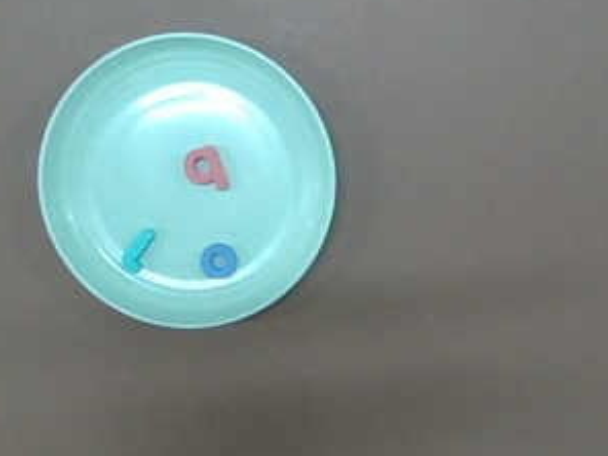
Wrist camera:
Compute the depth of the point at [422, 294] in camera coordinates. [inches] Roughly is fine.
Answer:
22 in.
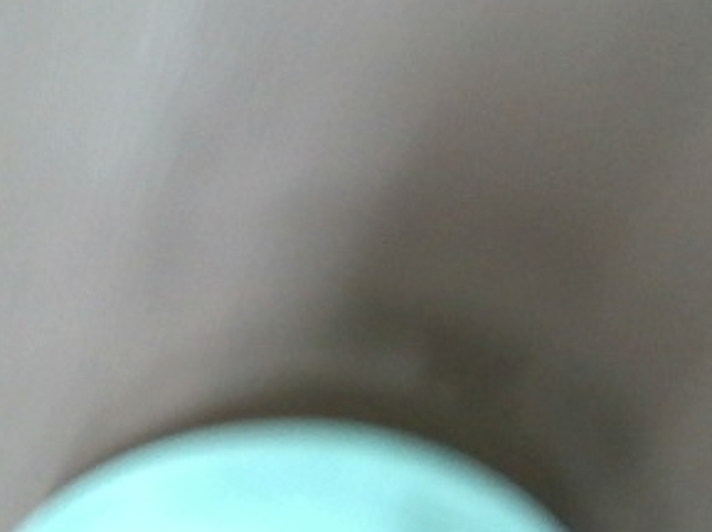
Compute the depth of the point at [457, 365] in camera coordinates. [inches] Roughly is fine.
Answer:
10 in.
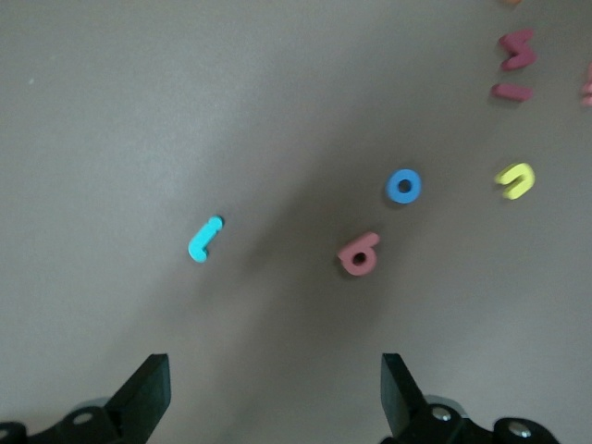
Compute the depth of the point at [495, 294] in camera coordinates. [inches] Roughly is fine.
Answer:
12 in.
